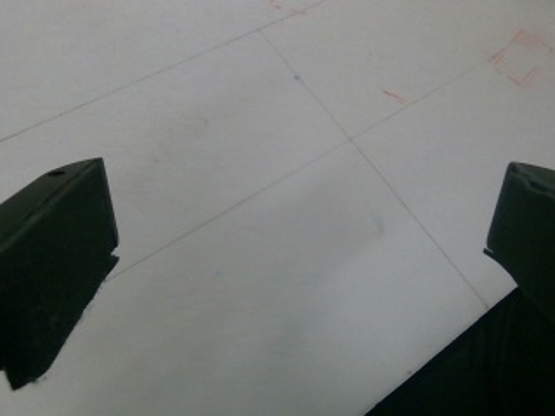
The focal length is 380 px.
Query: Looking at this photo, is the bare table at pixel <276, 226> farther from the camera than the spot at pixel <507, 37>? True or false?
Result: false
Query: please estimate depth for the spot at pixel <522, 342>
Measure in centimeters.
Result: Estimated at 16.8 centimeters.
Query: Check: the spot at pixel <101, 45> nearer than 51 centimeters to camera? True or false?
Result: true
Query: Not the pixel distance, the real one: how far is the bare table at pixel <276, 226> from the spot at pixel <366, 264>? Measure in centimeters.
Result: Close to 4.7 centimeters.
